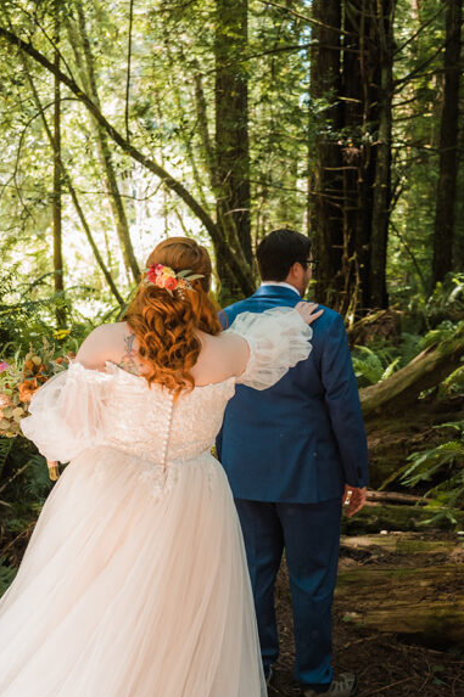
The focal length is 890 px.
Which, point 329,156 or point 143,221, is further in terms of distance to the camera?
point 143,221

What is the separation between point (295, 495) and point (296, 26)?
6.89m

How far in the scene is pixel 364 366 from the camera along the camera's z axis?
843 centimetres

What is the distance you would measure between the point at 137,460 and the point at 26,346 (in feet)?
12.7

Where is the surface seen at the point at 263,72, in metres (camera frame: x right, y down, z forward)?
(0.33, -2.96, 9.61)

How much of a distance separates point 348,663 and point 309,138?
580 cm

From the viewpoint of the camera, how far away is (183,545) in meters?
3.32

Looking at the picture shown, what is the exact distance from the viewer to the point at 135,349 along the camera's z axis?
325 centimetres

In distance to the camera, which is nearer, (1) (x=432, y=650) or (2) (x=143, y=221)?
(1) (x=432, y=650)

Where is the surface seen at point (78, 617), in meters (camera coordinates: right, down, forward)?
(-0.56, 0.99, 3.21)

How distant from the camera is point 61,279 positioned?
13521mm

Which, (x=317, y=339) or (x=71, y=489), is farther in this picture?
(x=317, y=339)

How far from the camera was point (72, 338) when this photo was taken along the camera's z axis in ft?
31.8

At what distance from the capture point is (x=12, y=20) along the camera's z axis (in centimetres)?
1004

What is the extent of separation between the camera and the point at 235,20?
29.3ft

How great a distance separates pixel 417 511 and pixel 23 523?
2.79 metres

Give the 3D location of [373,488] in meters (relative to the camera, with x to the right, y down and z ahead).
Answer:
(1.11, 1.11, 7.04)

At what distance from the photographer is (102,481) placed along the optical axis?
11.0 feet

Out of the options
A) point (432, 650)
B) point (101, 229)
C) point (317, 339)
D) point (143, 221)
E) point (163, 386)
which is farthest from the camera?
point (101, 229)

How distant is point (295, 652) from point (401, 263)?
33.6 feet

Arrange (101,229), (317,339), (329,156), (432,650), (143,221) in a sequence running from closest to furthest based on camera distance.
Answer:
1. (317,339)
2. (432,650)
3. (329,156)
4. (143,221)
5. (101,229)

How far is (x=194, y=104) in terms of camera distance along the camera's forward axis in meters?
12.1

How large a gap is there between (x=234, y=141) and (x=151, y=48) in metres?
2.45
